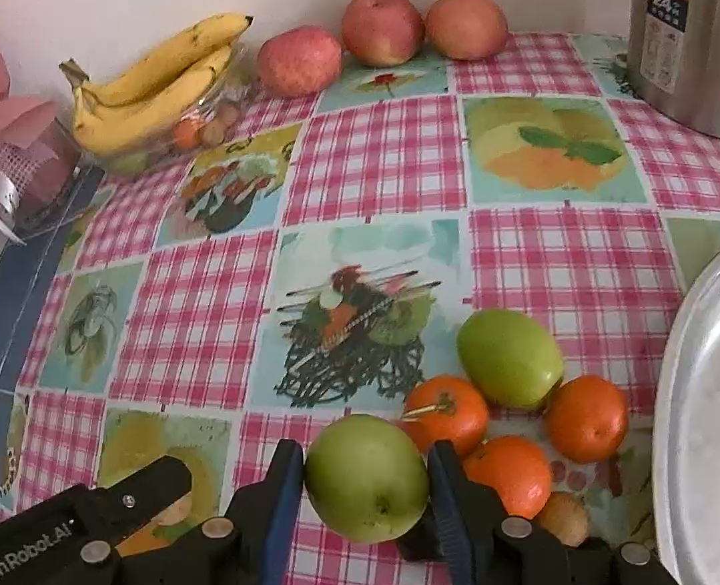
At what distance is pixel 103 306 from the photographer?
0.999 feet

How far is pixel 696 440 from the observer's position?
13.6 centimetres

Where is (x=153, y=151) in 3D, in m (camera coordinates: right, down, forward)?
(-0.212, -0.154, 0.372)

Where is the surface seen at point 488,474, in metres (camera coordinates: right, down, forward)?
(0.049, 0.068, 0.138)

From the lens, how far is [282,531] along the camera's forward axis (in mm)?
79

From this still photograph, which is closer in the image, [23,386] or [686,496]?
[686,496]

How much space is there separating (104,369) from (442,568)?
27.1 cm

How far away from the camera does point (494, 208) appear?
236 mm

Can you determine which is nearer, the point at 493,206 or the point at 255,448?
the point at 255,448

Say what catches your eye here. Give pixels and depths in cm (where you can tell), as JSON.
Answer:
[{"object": "green apple", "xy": [366, 479], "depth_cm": 10.3}, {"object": "steel thermos jug", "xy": [696, 8]}]

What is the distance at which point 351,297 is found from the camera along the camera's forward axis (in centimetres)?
23.3

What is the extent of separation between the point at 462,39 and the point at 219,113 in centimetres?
22.7

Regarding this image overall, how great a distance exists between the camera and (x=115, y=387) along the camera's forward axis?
25.4 centimetres

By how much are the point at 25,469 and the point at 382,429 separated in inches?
13.84

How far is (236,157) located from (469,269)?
23.3 centimetres

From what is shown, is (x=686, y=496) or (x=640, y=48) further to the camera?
(x=640, y=48)

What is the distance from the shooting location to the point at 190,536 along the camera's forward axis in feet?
0.221

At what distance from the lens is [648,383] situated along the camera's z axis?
0.528ft
